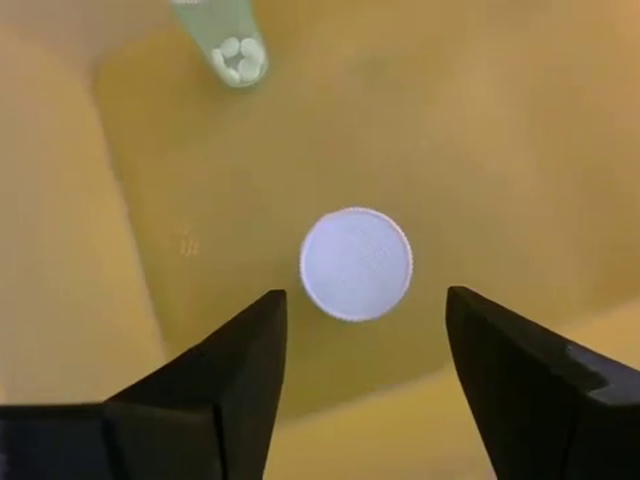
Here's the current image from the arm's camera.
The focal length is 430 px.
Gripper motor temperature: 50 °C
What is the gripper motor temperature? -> 50 °C
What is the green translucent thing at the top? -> A container with white pieces inside
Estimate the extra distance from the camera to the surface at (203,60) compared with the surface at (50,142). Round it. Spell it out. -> Three centimetres.
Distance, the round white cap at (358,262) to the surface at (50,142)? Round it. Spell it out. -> Eleven centimetres.
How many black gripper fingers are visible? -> Two
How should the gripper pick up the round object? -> Grip it gently by opposite edges
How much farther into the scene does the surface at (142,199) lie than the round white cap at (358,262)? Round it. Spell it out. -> Seven centimetres.
